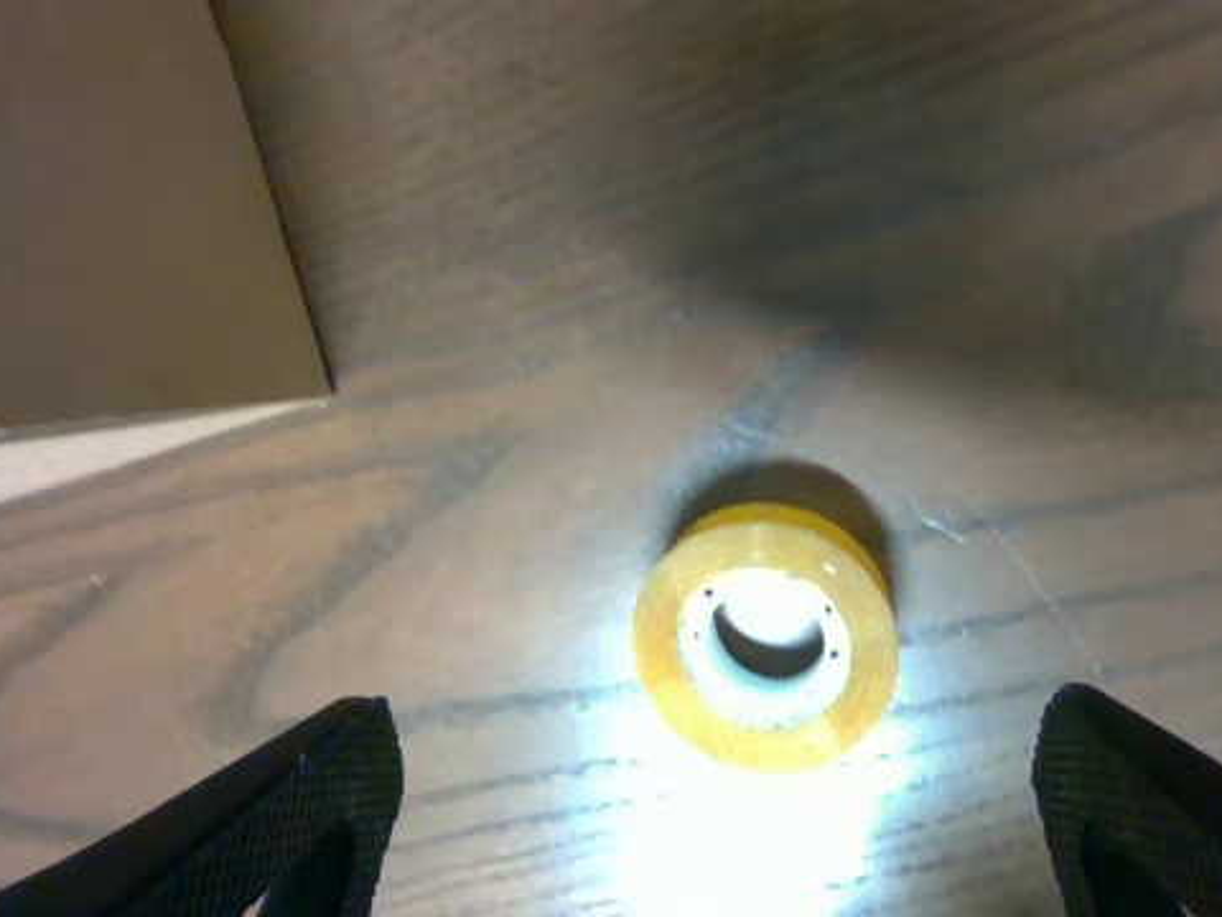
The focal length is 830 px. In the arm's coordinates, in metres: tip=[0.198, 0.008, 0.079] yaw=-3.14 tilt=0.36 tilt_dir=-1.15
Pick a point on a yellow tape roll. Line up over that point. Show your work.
Yellow tape roll: pixel (765, 556)
Spot straight below the gripper: (769, 583)
Gap right in the image ~ -0.001 m
Gap up in the image ~ 0.007 m
Image right, in the arm's axes = (cos(yaw), sin(yaw)) = (cos(-3.14), sin(-3.14)) = (-1.000, -0.002)
Image up, in the arm's axes = (-sin(yaw), cos(yaw)) = (0.002, -1.000)
Move = gap right * image right + gap up * image up = -0.001 * (-1.000, -0.002) + 0.007 * (0.002, -1.000) = (0.001, -0.007) m
New position = tip + move = (0.198, 0.008) + (0.001, -0.007) = (0.199, 0.001) m
Distance to move = sqrt(0.001**2 + (-0.007)**2) = 0.007 m
Lined up before moving (within 0.02 m)? 0.007 < 0.02, so yes
